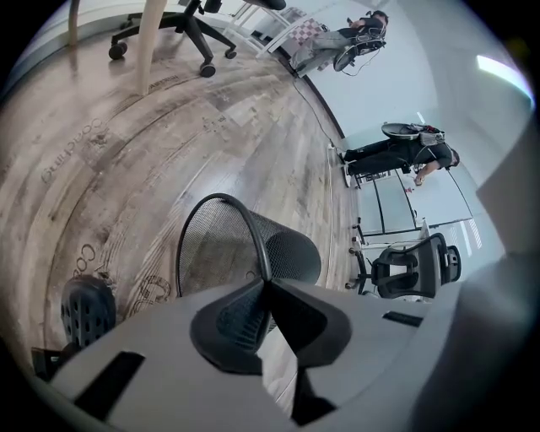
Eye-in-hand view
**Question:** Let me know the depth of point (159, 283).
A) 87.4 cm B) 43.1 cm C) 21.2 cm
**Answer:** C

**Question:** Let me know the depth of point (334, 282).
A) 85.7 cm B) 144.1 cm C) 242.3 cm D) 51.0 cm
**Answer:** A

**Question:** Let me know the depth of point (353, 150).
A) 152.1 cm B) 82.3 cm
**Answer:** A

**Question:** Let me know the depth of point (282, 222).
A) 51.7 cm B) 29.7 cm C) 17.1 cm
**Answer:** A

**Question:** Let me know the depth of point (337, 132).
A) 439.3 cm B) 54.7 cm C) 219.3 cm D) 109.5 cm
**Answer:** C

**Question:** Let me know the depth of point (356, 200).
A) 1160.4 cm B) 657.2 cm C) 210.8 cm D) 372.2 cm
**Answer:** C

